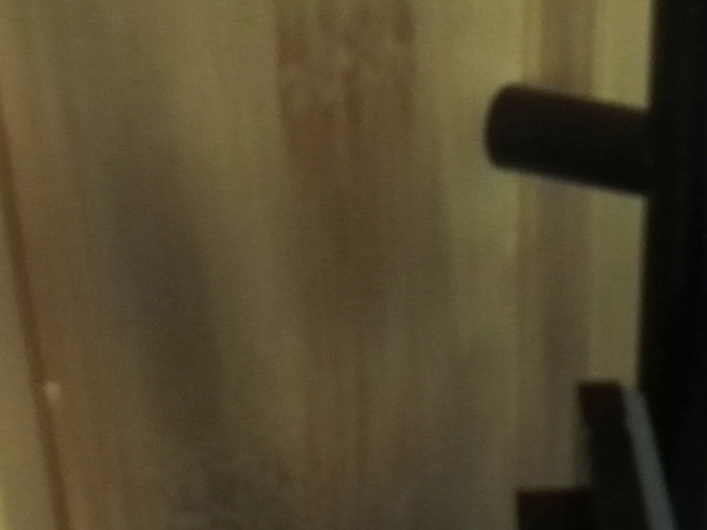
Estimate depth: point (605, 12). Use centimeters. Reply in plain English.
The depth of point (605, 12) is 17.2 centimeters.
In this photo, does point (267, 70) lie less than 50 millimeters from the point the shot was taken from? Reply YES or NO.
NO.
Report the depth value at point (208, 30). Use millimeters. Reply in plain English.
From where the picture was taken, point (208, 30) is about 115 millimeters away.
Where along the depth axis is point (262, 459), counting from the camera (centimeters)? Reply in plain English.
The range from the camera to point (262, 459) is 13.1 centimeters.
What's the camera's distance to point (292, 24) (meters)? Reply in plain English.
From the lens, point (292, 24) is about 0.123 meters away.
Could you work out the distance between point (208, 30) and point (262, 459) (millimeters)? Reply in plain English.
As the crow flies, point (208, 30) to point (262, 459) is 43 millimeters.
